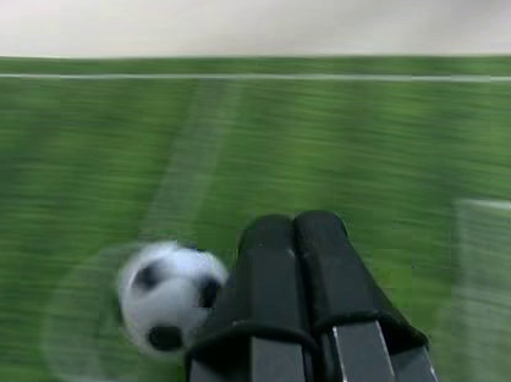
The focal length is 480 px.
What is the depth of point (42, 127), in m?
0.156
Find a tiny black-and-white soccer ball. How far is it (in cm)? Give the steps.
Pixel: (169, 295)
Edge pixels: (135, 344), (188, 248)
Apparent span = √((188 − 135)² + (344 − 248)²) = 110 px
Real span ≈ 2.3 cm
Distance from the camera = focal length × real span ÷ apparent span = 480 × 2.3 ÷ 110 = 10.0 cm
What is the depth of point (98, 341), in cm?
10.4
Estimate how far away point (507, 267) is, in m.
0.105
